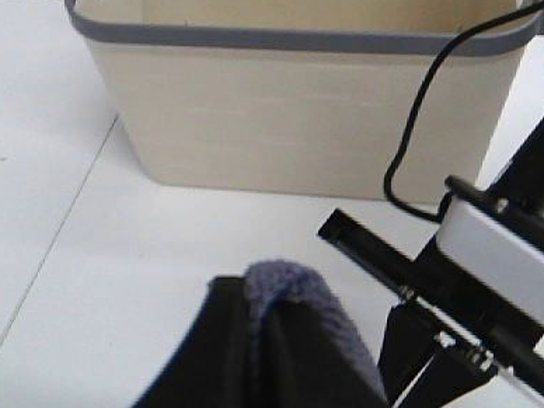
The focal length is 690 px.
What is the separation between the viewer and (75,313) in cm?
59.1

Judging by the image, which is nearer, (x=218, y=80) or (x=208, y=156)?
(x=218, y=80)

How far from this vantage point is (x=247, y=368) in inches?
3.91

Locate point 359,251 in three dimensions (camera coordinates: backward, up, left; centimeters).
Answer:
(-42.8, -2.9, -5.3)

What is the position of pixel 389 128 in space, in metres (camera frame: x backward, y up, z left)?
(-0.559, 0.061, -0.095)

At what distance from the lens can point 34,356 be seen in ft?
1.870

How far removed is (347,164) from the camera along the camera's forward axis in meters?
0.605

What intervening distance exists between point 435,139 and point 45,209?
1.204 ft

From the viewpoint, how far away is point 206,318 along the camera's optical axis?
10.1 cm

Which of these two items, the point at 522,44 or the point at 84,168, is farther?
the point at 84,168

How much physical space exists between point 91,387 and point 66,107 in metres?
0.325

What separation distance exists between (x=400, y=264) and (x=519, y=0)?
9.71 inches

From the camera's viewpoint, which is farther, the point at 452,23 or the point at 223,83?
the point at 452,23

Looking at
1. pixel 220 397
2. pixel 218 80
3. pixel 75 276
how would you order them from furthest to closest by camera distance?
pixel 75 276, pixel 218 80, pixel 220 397

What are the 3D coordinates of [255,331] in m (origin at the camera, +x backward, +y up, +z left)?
(-0.101, -0.018, 0.002)

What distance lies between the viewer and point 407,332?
15.67 inches

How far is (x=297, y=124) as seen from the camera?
569 millimetres

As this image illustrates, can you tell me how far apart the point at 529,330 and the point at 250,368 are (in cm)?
31.6

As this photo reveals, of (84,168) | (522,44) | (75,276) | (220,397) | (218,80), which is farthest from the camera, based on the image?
(84,168)

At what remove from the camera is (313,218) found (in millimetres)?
634

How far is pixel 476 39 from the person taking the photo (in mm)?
472

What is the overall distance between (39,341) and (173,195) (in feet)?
0.574

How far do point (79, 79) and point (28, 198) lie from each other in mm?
171
